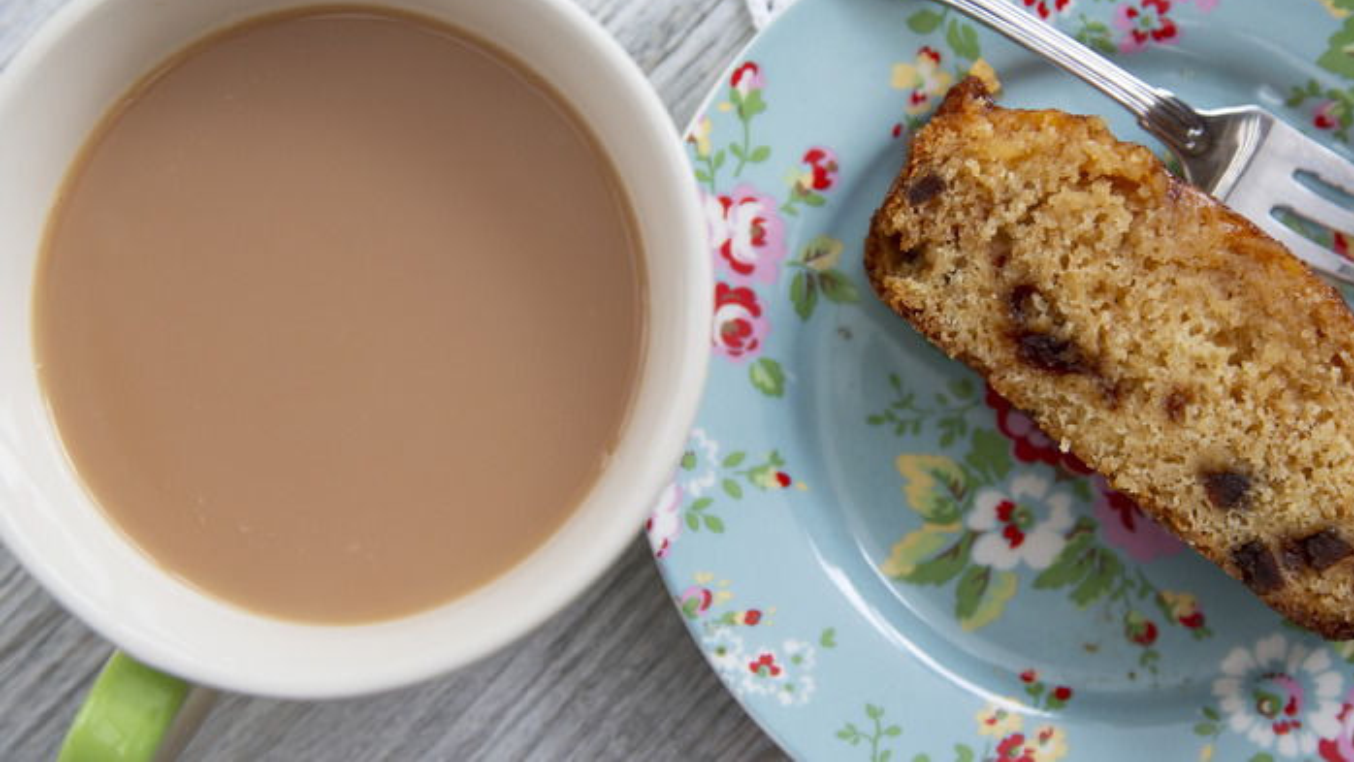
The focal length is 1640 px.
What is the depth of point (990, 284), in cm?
23.2
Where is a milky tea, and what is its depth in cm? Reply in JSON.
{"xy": [342, 315], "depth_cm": 19.7}
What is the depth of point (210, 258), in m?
0.196
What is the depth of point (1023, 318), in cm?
23.1
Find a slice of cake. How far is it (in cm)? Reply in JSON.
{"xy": [1174, 355], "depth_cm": 22.9}
